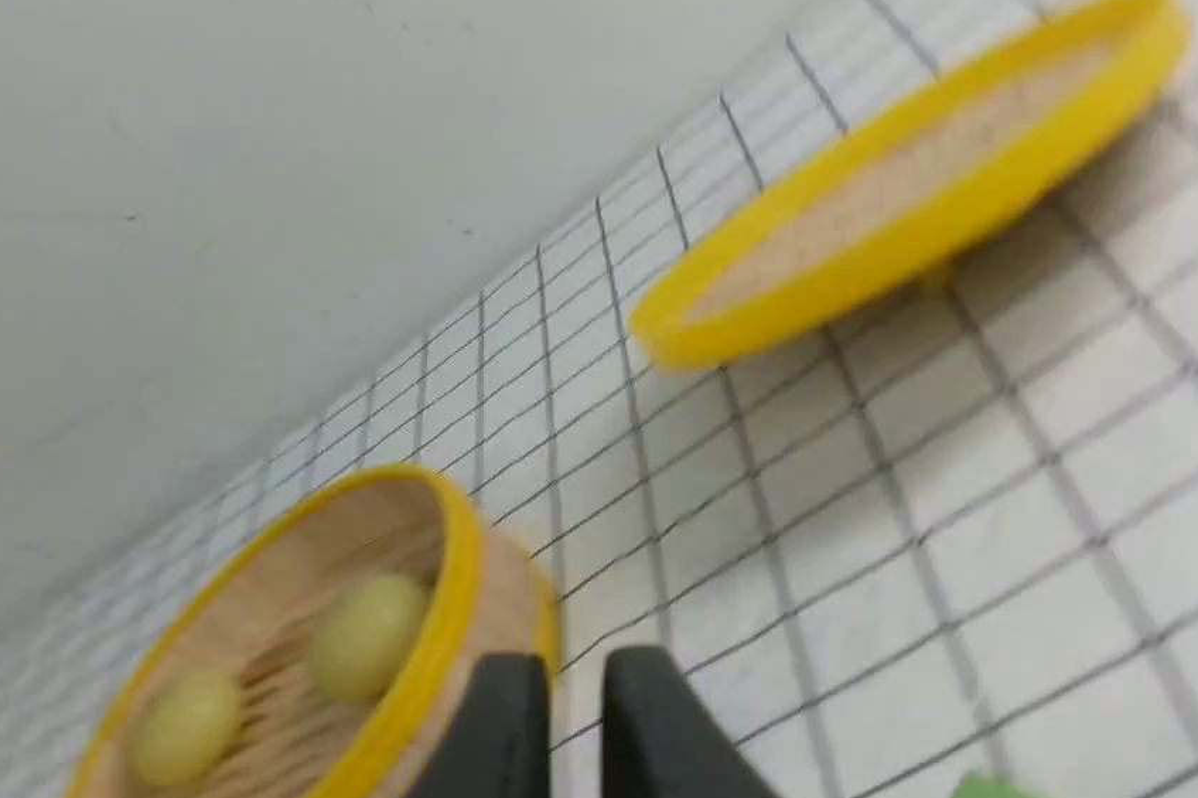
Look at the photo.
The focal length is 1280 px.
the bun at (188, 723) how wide ~5.7 centimeters
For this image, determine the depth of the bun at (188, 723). ~55.1 centimeters
